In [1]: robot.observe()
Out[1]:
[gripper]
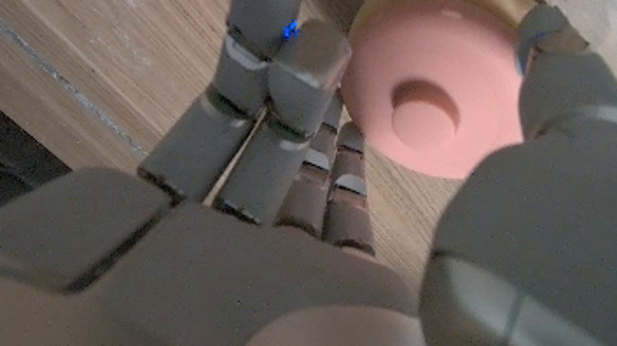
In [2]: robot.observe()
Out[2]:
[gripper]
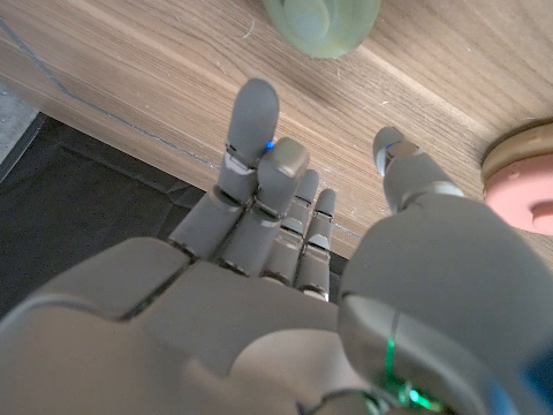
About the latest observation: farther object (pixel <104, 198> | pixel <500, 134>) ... pixel <104, 198>
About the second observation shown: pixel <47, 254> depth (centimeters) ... 65
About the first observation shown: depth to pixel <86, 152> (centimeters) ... 53
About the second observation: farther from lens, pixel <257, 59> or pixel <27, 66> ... pixel <27, 66>
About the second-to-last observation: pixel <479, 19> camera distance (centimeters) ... 13
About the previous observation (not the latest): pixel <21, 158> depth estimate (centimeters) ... 58
